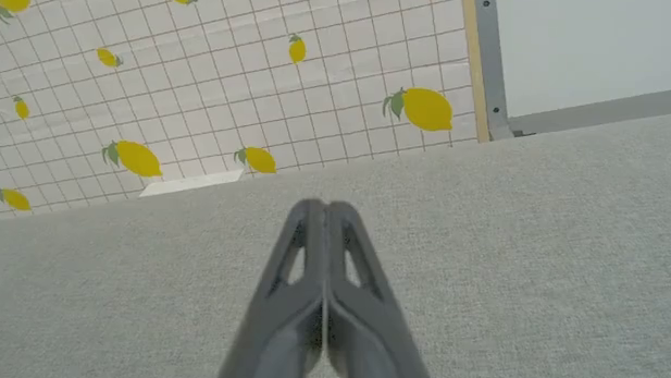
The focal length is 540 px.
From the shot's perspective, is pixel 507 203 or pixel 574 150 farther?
pixel 574 150

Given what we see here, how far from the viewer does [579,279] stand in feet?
0.937

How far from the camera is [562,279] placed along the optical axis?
0.944ft

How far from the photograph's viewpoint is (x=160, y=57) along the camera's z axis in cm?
94.7

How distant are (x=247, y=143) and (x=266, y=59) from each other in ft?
0.566

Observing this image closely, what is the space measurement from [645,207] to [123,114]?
36.20 inches

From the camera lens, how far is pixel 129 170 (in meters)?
1.080

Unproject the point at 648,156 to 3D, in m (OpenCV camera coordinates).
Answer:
(0.214, -0.023, 0.378)

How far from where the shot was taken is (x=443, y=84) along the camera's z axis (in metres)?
0.915

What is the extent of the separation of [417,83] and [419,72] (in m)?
0.020

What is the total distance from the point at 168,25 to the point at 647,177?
796 millimetres

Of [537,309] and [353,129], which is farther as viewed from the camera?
[353,129]

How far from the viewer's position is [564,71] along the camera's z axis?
1.057 meters

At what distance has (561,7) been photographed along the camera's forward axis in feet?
3.274

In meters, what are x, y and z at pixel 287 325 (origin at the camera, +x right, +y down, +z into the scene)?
(-0.007, 0.020, 0.078)

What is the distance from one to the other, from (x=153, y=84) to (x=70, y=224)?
21.03 inches

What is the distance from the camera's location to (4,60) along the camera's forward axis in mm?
979

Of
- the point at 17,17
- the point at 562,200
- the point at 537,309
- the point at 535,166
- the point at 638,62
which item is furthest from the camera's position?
the point at 638,62

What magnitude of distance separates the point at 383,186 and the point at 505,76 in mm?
752

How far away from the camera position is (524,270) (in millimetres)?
300

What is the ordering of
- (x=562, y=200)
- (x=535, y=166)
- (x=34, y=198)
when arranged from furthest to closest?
1. (x=34, y=198)
2. (x=535, y=166)
3. (x=562, y=200)

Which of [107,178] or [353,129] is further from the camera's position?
[107,178]

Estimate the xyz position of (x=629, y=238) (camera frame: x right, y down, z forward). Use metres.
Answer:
(0.162, 0.027, 0.306)
